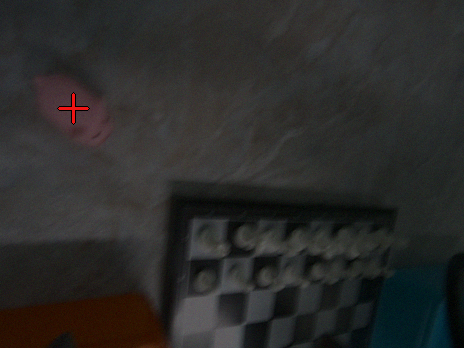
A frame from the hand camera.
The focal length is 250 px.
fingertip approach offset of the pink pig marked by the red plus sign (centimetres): 9.9
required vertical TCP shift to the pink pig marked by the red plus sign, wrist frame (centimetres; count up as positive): 6.6
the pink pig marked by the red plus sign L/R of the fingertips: left
